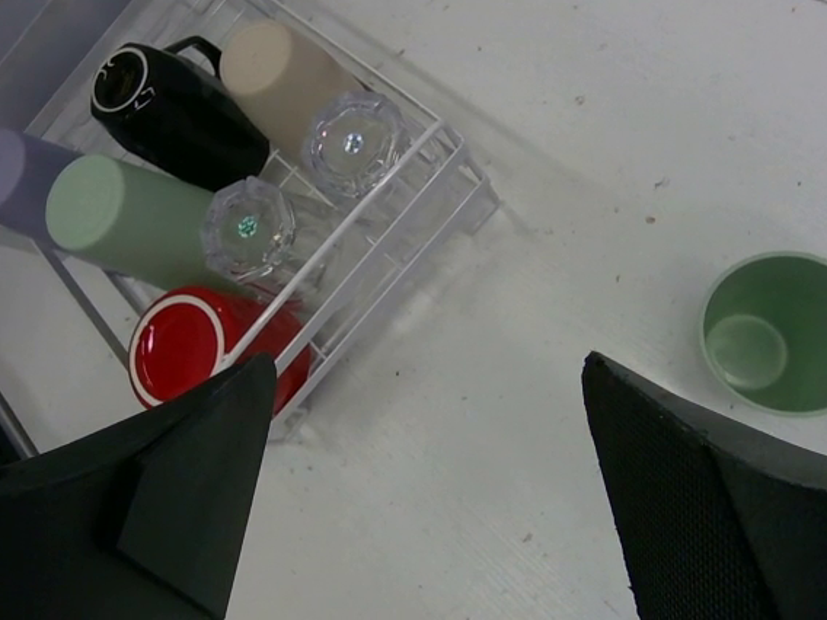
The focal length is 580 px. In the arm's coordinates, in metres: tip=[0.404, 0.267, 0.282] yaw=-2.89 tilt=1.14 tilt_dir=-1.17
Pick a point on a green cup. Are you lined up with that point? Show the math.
Green cup: pixel (792, 332)
Where the gripper would land, going straight down: (549, 394)
Gap right in the image ≈ 0.148 m
Gap up in the image ≈ 0.033 m
Image right, in the arm's axes = (cos(yaw), sin(yaw)) = (cos(-2.89), sin(-2.89)) = (-0.969, -0.249)
Image up, in the arm's axes = (-sin(yaw), cos(yaw)) = (0.249, -0.969)
Move = gap right * image right + gap up * image up = 0.148 * (-0.969, -0.249) + 0.033 * (0.249, -0.969) = (-0.135, -0.069) m
Goal = tip + move = (0.404, 0.267) + (-0.135, -0.069) = (0.269, 0.198) m
Length of the move = sqrt((-0.135)^2 + (-0.069)^2) = 0.152 m
Lined up (within 0.02 m)? 0.152 >= 0.02, so no
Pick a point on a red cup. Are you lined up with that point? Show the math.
Red cup: pixel (184, 335)
Where the gripper would land, going straight down: (549, 394)
Gap right in the image ≈ -0.201 m
Gap up in the image ≈ 0.032 m
Image right, in the arm's axes = (cos(yaw), sin(yaw)) = (cos(-2.89), sin(-2.89)) = (-0.969, -0.249)
Image up, in the arm's axes = (-sin(yaw), cos(yaw)) = (0.249, -0.969)
Move = gap right * image right + gap up * image up = -0.201 * (-0.969, -0.249) + 0.032 * (0.249, -0.969) = (0.203, 0.019) m
Goal = tip + move = (0.404, 0.267) + (0.203, 0.019) = (0.607, 0.286) m
Length of the move = sqrt(0.203^2 + 0.019^2) = 0.204 m
Lined up (within 0.02 m)? 0.204 >= 0.02, so no
